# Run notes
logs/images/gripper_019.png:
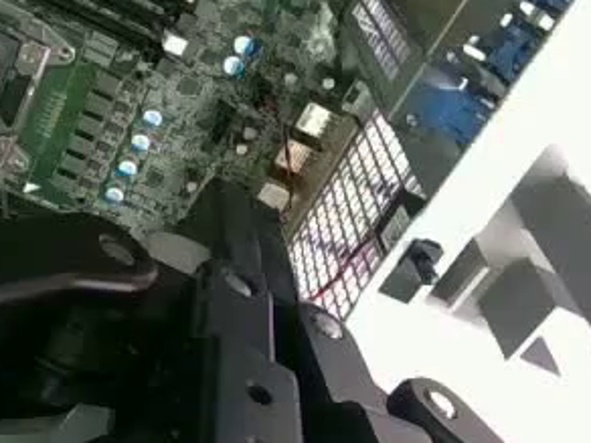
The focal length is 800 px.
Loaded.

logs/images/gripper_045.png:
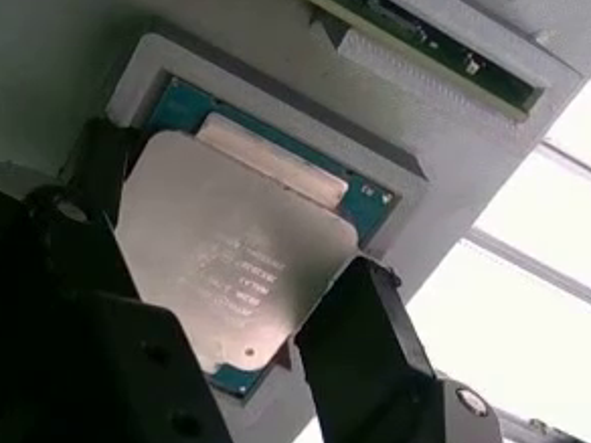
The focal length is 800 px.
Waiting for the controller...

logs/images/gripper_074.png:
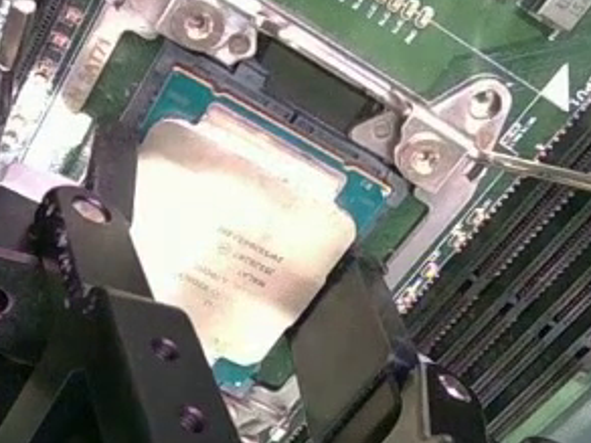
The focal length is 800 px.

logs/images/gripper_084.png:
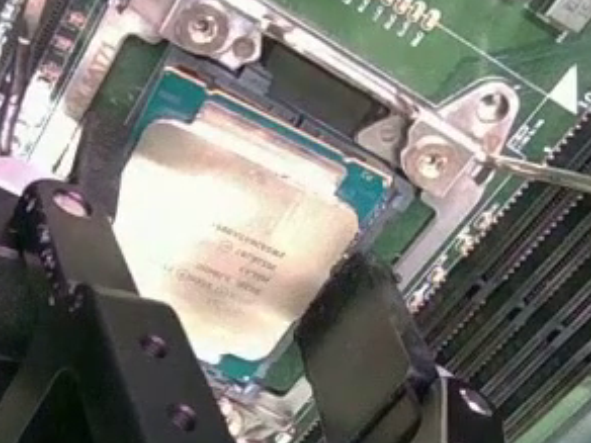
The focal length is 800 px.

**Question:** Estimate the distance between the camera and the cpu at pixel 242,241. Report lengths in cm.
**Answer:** Roughly 14.8 cm.

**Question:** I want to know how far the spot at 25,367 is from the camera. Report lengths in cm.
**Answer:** Roughly 9.6 cm.

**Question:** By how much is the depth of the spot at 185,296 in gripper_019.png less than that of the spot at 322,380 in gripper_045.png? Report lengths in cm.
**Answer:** 2.5 cm.

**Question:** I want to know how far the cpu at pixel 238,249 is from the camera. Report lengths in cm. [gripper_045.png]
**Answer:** Roughly 14.5 cm.

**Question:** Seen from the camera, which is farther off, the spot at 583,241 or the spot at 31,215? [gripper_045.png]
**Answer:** The spot at 583,241.

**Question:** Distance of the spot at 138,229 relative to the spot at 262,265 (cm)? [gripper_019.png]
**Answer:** Roughly 24.9 cm.

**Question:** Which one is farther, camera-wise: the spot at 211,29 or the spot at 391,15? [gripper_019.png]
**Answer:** The spot at 211,29.

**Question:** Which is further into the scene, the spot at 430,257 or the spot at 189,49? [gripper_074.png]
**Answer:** The spot at 430,257.

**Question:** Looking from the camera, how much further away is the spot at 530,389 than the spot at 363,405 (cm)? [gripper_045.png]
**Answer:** Roughly 6.6 cm.

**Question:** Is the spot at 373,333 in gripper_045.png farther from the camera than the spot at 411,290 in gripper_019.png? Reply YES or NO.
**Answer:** NO.

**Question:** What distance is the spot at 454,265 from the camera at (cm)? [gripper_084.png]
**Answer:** Roughly 16.4 cm.

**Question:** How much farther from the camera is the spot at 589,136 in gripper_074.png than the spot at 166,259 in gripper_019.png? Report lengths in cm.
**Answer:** 2.6 cm.

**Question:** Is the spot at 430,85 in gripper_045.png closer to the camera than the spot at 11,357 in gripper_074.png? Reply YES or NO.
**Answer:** NO.

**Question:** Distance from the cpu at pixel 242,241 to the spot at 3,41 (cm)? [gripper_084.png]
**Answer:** Roughly 5.5 cm.

